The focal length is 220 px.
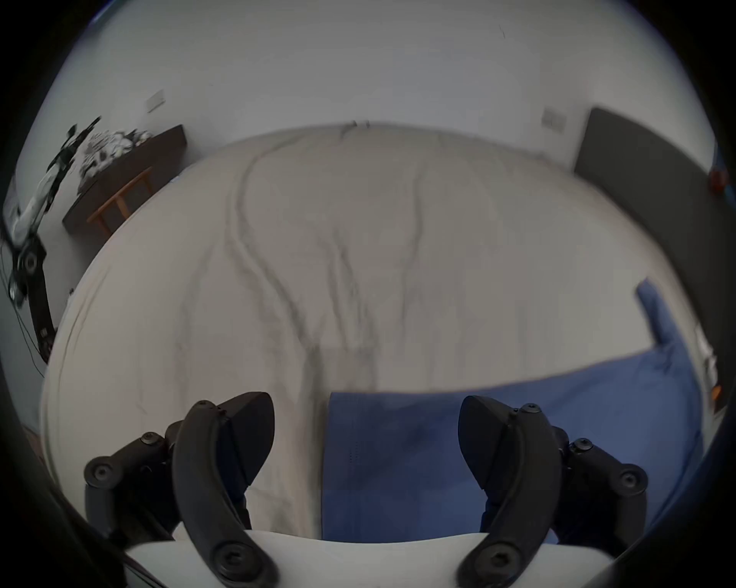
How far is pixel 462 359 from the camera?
0.136m

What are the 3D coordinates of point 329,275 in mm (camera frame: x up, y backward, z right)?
(17, -185, -34)

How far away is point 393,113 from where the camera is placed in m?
0.749

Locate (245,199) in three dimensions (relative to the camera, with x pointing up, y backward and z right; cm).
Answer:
(15.3, -29.1, -19.5)

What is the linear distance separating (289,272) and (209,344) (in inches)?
3.72

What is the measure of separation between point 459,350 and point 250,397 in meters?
0.129

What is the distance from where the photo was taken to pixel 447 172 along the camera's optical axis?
0.350 m

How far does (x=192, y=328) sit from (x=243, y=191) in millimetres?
271

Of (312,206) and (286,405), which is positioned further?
(312,206)

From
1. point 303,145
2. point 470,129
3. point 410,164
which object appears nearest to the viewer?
point 410,164

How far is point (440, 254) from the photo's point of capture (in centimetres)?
20.1

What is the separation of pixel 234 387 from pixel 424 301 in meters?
0.154

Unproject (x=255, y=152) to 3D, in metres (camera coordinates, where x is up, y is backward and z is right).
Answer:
(0.407, -0.483, -0.324)

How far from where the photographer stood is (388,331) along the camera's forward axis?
5.93 inches

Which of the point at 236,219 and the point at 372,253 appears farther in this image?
the point at 236,219

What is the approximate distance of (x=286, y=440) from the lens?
4.09 inches

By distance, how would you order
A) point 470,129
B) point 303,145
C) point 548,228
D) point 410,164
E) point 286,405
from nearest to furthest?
1. point 286,405
2. point 548,228
3. point 410,164
4. point 303,145
5. point 470,129

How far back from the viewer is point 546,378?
125 millimetres

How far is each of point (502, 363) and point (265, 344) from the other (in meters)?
0.170

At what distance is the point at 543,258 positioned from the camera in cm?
20.5

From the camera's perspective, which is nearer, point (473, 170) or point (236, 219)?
point (236, 219)

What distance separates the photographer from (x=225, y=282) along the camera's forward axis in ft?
0.597

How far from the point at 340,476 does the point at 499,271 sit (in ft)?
0.696
